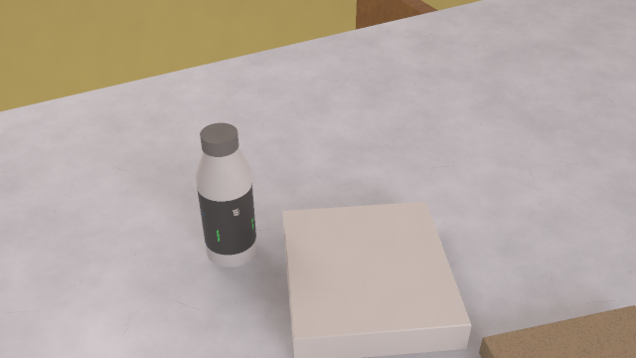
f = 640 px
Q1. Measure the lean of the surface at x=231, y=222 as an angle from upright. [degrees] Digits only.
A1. 0

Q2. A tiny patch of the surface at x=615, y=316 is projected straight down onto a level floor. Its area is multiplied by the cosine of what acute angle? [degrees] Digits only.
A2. 0

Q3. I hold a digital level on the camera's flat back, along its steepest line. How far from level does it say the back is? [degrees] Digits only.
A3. 52

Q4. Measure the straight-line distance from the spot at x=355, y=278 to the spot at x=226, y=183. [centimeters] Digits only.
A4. 13

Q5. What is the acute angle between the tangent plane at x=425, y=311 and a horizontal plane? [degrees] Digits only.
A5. 0

